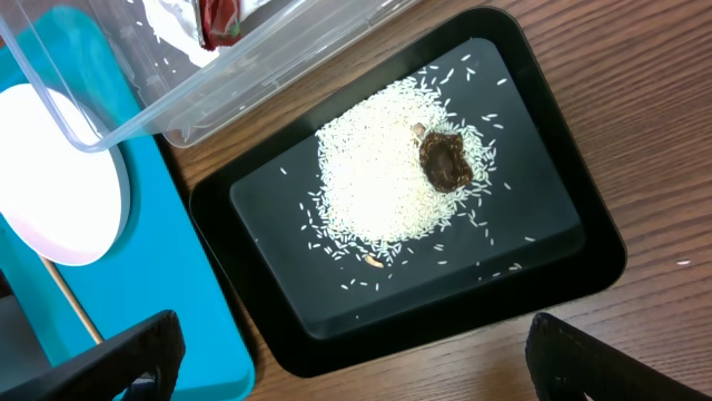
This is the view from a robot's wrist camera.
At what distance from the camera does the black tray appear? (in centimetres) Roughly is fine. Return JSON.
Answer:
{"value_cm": 33}
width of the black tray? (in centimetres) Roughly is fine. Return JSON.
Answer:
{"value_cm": 28}
